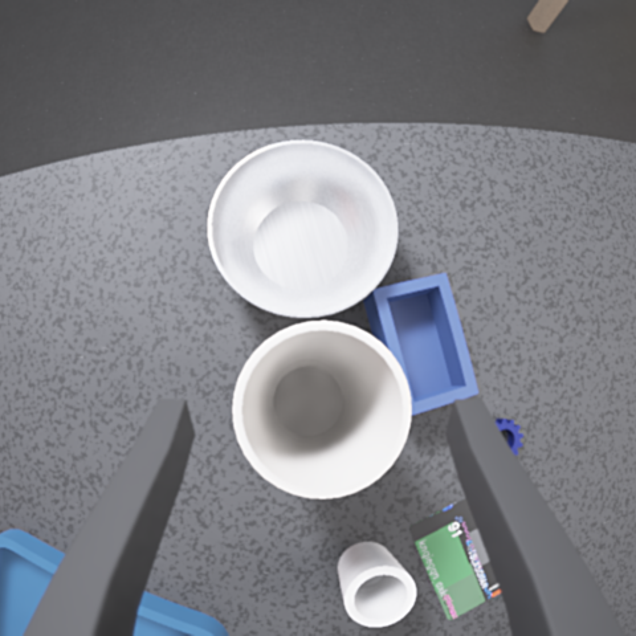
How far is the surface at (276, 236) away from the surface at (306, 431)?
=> 12.2 cm.
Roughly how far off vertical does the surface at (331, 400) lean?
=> 90°.
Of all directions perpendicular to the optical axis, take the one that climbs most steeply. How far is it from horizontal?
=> 10°.
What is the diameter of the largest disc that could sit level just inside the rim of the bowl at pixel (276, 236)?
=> 10.3 cm.
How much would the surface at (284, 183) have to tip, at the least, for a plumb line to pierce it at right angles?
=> 47°.
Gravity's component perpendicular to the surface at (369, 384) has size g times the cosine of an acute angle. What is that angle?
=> 84°.
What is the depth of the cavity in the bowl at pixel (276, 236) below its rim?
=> 3.8 cm.
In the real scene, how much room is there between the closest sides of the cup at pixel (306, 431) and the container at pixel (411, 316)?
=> 2.2 cm.
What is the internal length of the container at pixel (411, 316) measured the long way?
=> 6.1 cm.
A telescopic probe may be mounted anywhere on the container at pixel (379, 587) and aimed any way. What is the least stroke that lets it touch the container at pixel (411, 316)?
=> 8.4 cm.
